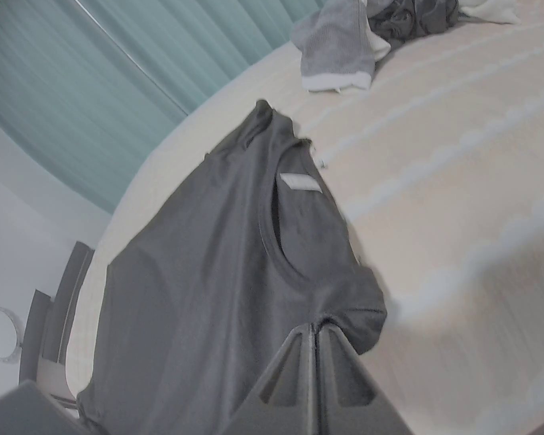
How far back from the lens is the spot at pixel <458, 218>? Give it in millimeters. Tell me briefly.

The spot at pixel <458, 218> appears at a camera distance of 93 mm.

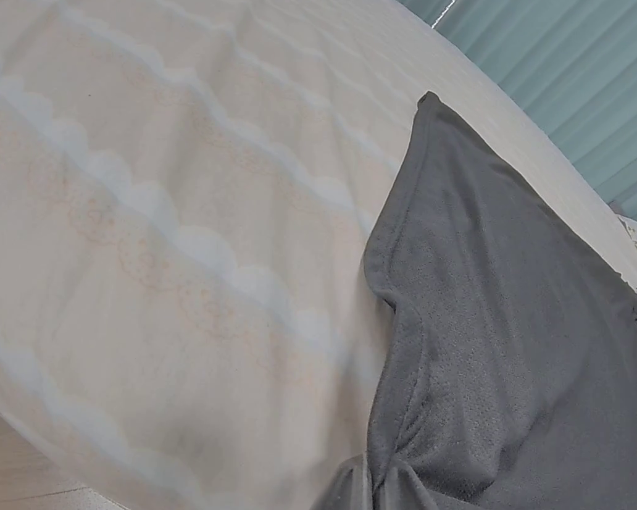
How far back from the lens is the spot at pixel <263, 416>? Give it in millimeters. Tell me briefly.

The spot at pixel <263, 416> appears at a camera distance of 101 mm.

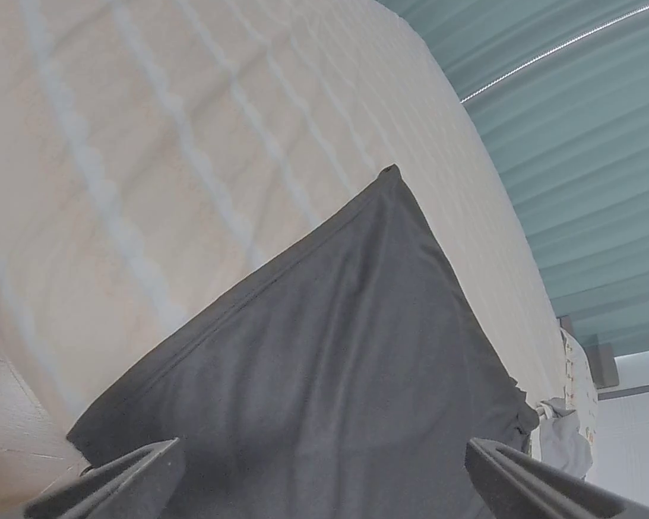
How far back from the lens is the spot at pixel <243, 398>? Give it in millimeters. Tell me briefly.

The spot at pixel <243, 398> appears at a camera distance of 175 mm.

